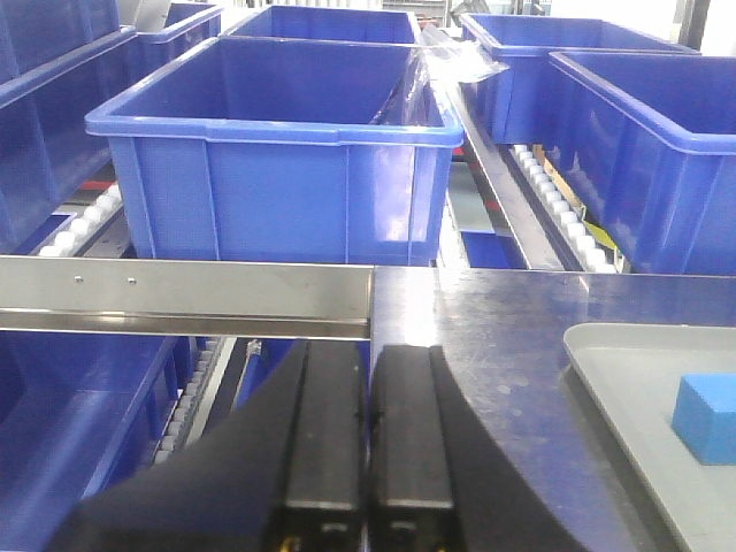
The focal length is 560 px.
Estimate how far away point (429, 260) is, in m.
0.596
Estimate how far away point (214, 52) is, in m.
0.886
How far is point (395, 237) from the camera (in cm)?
58.1
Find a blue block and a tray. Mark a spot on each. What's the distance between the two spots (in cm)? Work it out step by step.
Blue block: pixel (715, 418), depth: about 29.5 cm
Tray: pixel (598, 358), depth: about 40.4 cm
Gap across the image: about 1.7 cm
Depth gap = 40.4 - 29.5 = 10.9 cm
Total distance = sqrt(gap across the image^2 + depth gap^2) = sqrt(1.7^2 + 10.9^2) = 11.0 cm
